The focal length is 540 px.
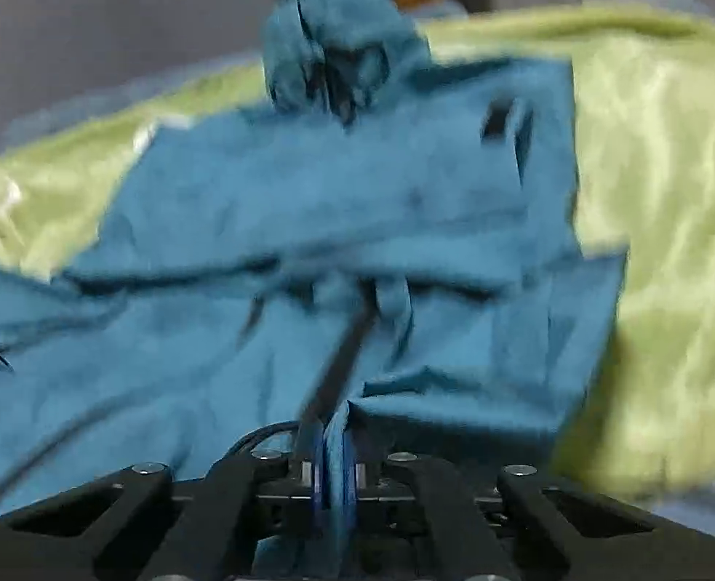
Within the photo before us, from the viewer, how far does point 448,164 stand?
0.530 m

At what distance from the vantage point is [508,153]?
508 millimetres

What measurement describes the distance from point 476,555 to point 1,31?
2632mm

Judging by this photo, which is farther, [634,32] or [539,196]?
[634,32]

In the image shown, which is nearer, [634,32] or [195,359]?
[195,359]

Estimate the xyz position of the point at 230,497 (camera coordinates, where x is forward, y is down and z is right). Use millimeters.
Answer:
(81, 33, -20)

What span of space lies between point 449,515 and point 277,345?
33.5 centimetres

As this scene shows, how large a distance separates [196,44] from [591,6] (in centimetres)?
204.5

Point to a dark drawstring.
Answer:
(342,355)

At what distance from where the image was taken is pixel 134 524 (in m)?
0.072

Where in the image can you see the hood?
[334,20]

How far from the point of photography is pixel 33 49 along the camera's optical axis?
6.501 ft

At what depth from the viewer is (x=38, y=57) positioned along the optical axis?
6.623ft

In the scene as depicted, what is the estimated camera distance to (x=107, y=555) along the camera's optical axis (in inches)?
2.42

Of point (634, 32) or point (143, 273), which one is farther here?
point (634, 32)

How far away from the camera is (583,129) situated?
1.726ft

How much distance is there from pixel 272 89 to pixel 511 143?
1.367ft

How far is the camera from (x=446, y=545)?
67mm

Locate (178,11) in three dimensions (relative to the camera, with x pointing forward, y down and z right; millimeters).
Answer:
(2171, -1291, -812)
